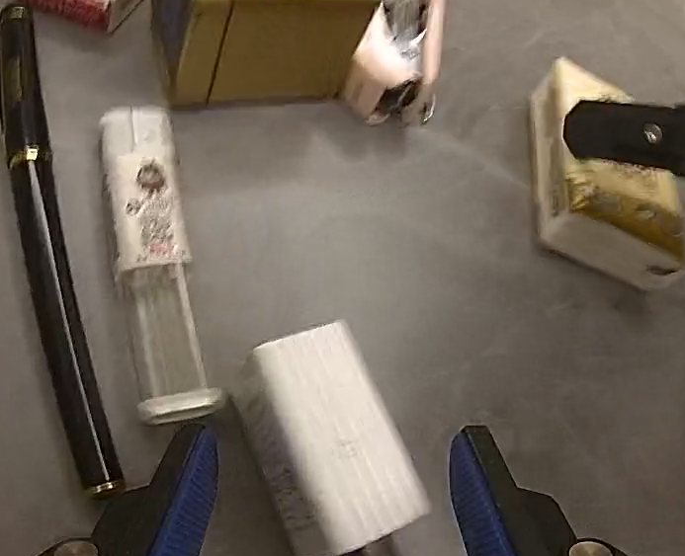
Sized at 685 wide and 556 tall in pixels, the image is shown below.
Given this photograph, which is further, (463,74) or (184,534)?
(463,74)

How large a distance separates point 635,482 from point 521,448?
0.147 feet

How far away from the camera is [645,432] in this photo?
0.173 meters

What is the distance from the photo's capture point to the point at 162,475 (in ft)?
0.323

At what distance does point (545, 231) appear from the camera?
7.35 inches

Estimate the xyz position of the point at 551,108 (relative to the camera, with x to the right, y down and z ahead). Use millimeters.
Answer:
(75, -61, 203)

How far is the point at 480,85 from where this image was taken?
0.722 ft

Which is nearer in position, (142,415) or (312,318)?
(142,415)

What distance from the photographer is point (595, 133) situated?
16.6 centimetres

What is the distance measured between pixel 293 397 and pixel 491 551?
0.045 metres

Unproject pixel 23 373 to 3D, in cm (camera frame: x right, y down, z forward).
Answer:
(-7.1, 2.1, 12.0)

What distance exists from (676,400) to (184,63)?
0.615 feet

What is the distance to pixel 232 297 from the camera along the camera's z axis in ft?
0.481

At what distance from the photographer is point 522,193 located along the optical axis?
20.0 cm

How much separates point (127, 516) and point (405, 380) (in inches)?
3.28

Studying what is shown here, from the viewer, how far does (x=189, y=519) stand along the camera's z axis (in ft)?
0.315

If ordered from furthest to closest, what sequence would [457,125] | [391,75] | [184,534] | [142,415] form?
[457,125] → [391,75] → [142,415] → [184,534]

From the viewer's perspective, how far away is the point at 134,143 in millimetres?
143

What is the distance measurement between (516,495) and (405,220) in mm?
99

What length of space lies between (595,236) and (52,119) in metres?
0.165

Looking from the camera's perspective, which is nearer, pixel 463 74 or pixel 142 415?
pixel 142 415

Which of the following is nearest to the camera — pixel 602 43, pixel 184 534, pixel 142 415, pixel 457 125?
pixel 184 534

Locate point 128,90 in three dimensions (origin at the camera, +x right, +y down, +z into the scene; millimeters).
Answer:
(-62, -55, 164)
